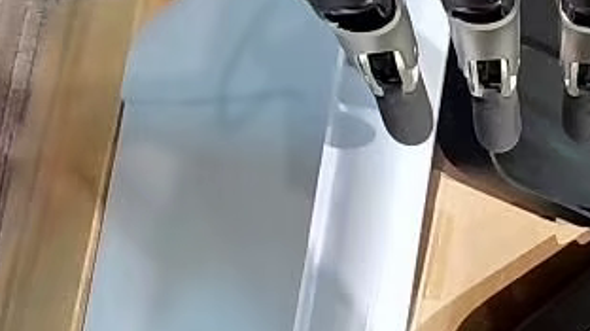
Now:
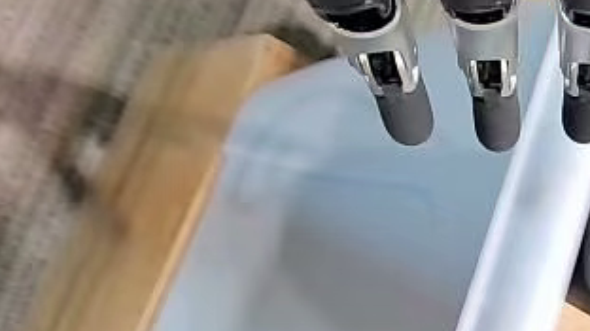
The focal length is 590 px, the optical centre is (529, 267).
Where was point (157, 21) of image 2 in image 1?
out of view
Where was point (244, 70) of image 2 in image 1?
[130, 7]
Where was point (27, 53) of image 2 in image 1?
out of view
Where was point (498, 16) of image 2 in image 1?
on the gripper
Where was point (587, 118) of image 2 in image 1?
on the gripper
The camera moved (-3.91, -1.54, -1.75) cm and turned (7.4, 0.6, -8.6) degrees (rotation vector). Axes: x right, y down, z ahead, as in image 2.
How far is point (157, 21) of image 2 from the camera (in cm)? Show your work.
In image 1: out of view, so can't triangulate
Depth by eye ≈ 58.3 cm
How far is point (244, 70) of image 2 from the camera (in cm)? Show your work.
In image 1: (130, 7)
Lens distortion: small
Corrected for the turn = (130, 7) rotated by (-7.4, -0.6, 8.6) degrees = (178, 39)
Parallax in x = 178 − 244 = -66 px
Pixels from centre = 178 − 529 = -351 px
Depth = (focal length × move right − pixels from centre × move ahead) ÷ parallax = (590 × (-3.91) − (-351) × (-1.75)) ÷ (-66) = (-2306.9 − 614.25) ÷ (-66) = -2921.15 ÷ (-66) = 44.3 cm
